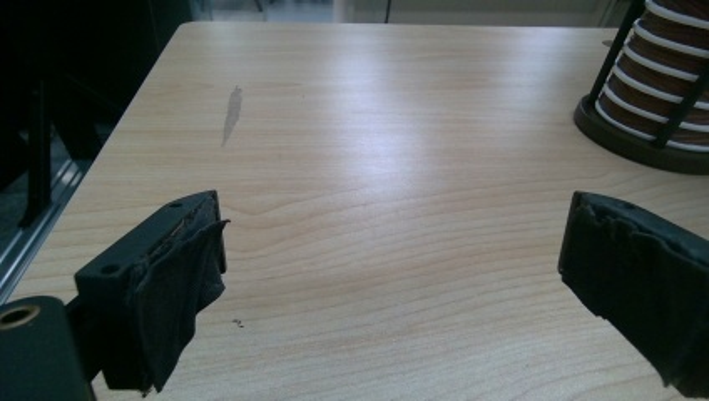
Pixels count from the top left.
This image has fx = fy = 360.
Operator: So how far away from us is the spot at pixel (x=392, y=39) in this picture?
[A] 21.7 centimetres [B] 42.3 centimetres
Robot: B
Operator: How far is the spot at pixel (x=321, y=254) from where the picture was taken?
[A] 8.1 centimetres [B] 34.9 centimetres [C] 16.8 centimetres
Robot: C
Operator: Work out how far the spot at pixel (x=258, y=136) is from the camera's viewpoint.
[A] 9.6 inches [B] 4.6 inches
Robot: A
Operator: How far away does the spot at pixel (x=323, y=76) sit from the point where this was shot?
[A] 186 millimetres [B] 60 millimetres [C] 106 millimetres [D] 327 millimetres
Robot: D
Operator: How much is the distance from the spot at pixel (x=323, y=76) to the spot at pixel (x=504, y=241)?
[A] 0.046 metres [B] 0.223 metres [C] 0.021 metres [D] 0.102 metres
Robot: B
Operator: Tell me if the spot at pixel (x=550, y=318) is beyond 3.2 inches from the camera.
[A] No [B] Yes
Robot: B
